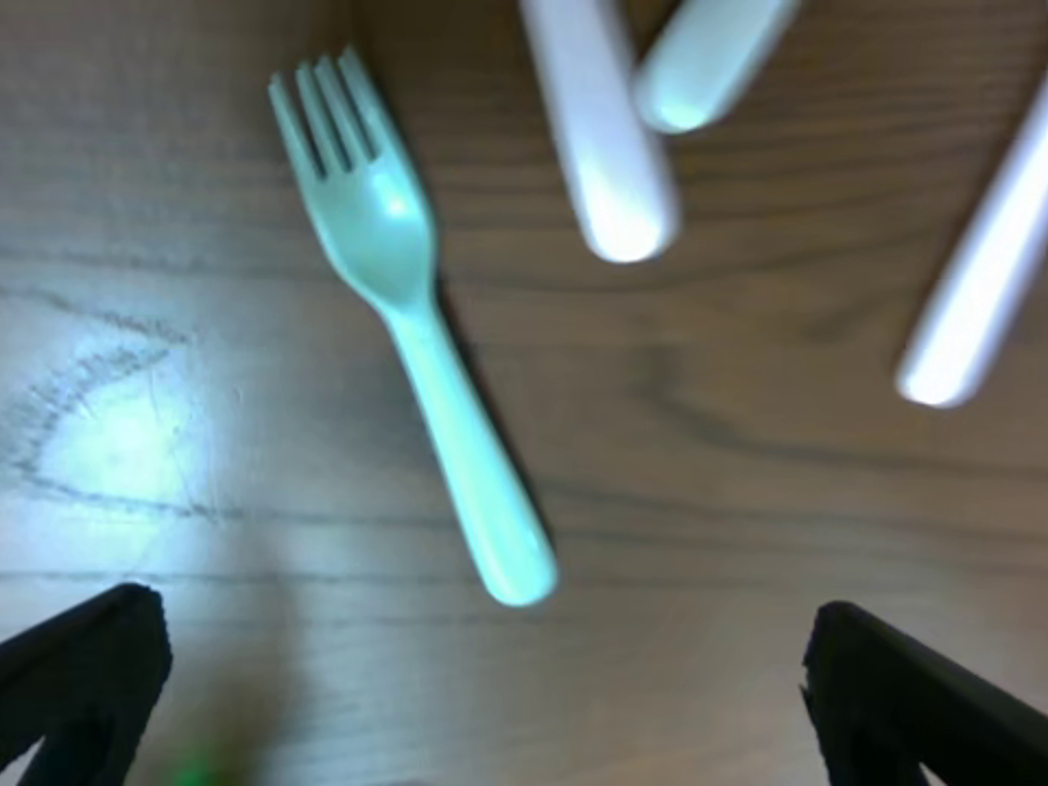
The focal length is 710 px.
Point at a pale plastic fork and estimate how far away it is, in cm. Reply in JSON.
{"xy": [359, 184], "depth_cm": 16.1}
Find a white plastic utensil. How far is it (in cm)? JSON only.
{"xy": [621, 184], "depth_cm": 17.2}
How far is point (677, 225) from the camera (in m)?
0.185
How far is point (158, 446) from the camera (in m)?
0.183
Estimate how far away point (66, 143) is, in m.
0.152
